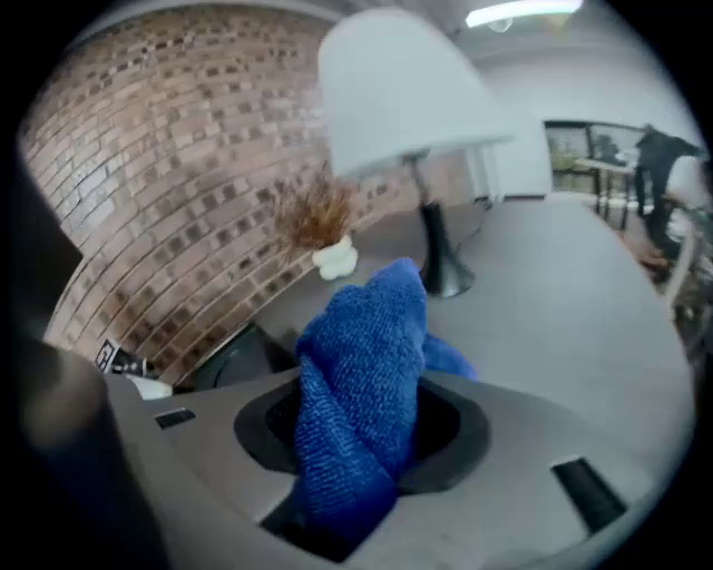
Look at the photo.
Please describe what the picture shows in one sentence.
A wide-angle wrist or gripper camera view shows a bunched blue cloth at the gripper, with a white-shaded lamp and a white vase of brown dried stems on a grey table beside a brick-patterned wall.

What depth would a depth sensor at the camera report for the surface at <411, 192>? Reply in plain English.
In camera coordinates, the surface at <411, 192> has a depth of 110.3 cm.

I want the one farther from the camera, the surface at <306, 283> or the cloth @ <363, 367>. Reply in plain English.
Between the cloth @ <363, 367> and the surface at <306, 283>, the one that lies farther from the camera is the surface at <306, 283>.

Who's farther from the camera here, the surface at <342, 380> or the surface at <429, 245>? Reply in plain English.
Comparing the surface at <342, 380> with the surface at <429, 245>, the object at greater depth is the surface at <429, 245>.

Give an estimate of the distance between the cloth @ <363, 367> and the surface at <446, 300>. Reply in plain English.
The distance from the cloth @ <363, 367> to the surface at <446, 300> is 20.8 cm.

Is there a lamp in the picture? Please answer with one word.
Yes

